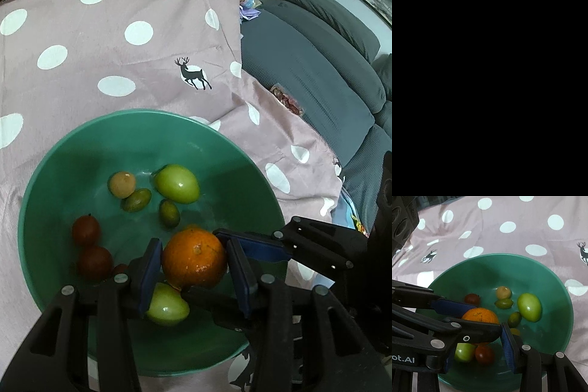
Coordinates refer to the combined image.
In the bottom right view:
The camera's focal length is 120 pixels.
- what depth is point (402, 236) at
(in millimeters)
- 78 millimeters.
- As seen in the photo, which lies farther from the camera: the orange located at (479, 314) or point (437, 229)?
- Point (437, 229).
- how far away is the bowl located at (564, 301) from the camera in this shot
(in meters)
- 0.124 meters.
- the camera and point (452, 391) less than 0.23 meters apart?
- Yes.
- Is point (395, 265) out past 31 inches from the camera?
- No.
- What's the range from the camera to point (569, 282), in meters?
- 0.229 meters.
